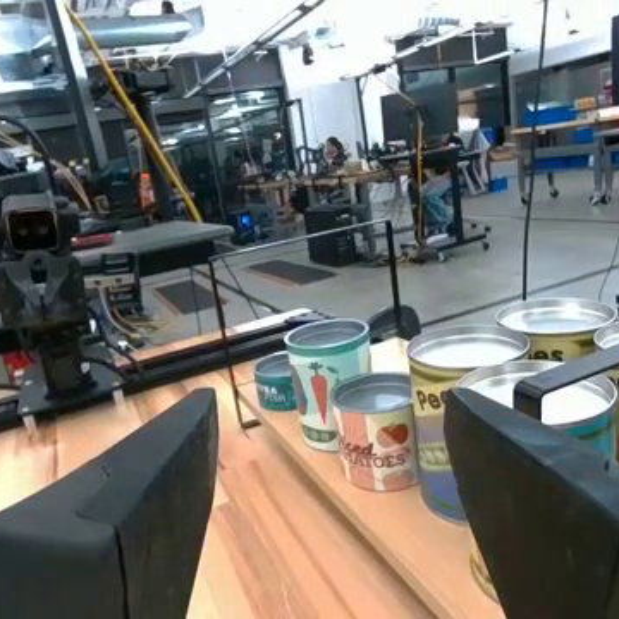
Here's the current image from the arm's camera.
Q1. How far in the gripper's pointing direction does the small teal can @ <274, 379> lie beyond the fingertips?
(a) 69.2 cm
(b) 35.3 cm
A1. (b)

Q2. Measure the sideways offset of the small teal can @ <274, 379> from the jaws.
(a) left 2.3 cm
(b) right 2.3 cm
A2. (a)

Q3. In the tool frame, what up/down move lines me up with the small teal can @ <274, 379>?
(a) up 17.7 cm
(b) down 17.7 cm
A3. (b)

